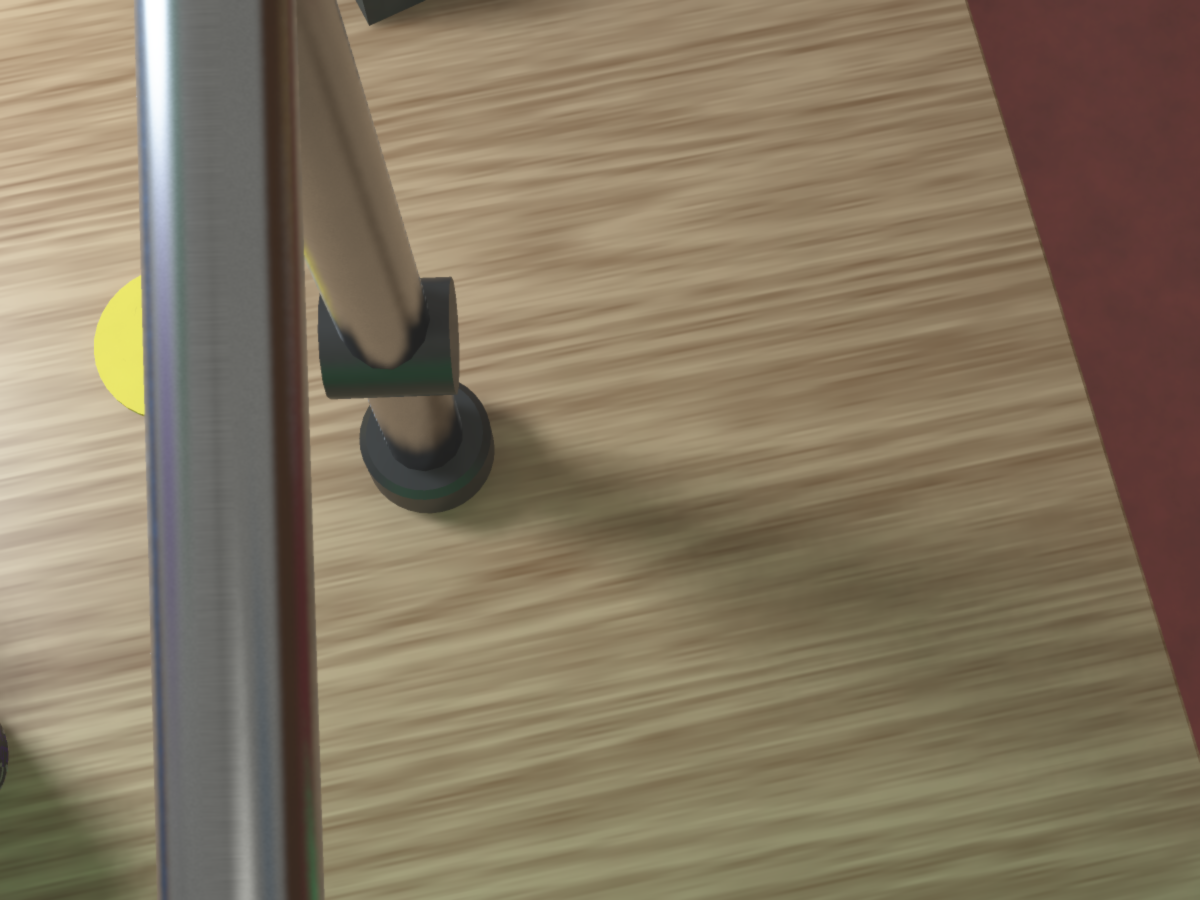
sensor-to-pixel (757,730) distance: 93.7 centimeters
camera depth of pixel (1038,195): 199.0 centimeters
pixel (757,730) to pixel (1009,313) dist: 27.2 centimeters
